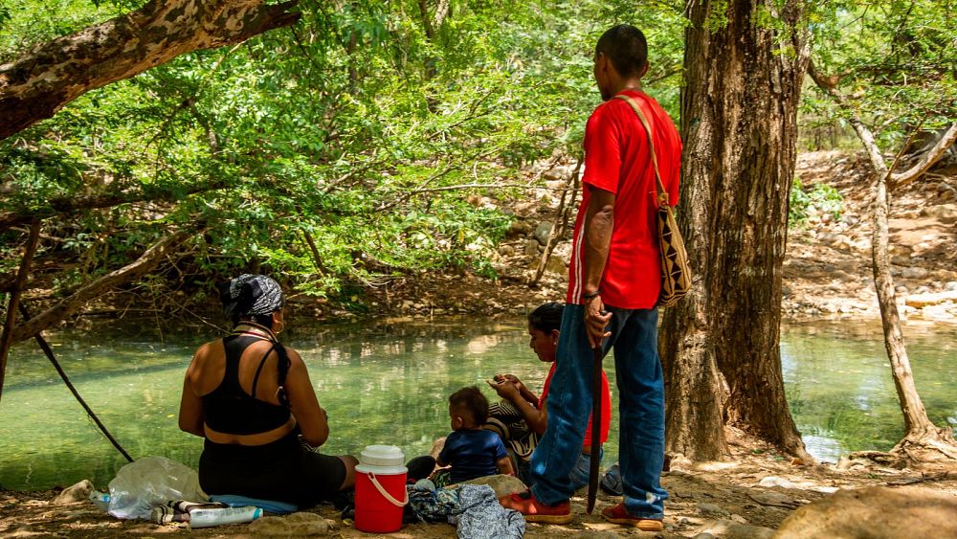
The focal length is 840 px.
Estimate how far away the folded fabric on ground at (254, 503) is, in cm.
343.8
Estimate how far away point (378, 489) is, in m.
3.232
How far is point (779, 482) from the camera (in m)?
4.641
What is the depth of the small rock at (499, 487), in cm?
374.8
